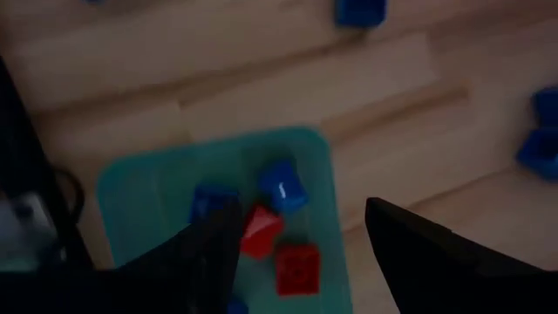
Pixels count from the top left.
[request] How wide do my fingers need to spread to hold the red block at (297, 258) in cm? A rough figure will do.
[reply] roughly 3 cm
